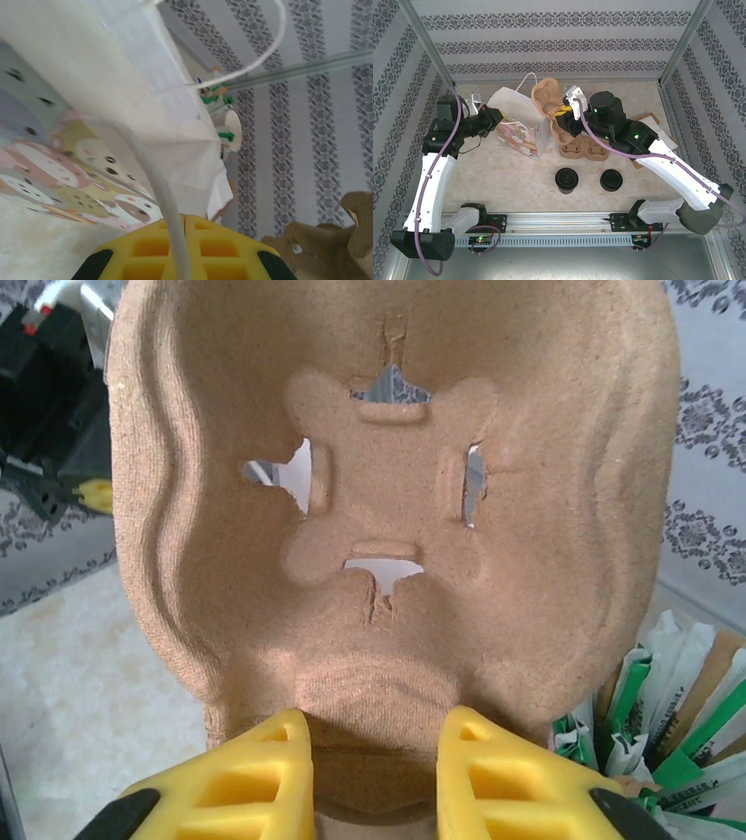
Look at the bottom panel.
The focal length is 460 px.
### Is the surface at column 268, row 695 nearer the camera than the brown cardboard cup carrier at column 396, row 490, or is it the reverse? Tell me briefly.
The surface at column 268, row 695.

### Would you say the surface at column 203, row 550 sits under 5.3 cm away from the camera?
no

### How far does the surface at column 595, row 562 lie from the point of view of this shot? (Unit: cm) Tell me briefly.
Estimated at 8.9 cm.

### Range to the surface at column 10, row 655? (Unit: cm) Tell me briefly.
Roughly 54.9 cm from the viewpoint.

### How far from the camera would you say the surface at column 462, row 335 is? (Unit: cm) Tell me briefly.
I'd estimate 10.3 cm.

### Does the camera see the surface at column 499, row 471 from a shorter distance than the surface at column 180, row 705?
yes

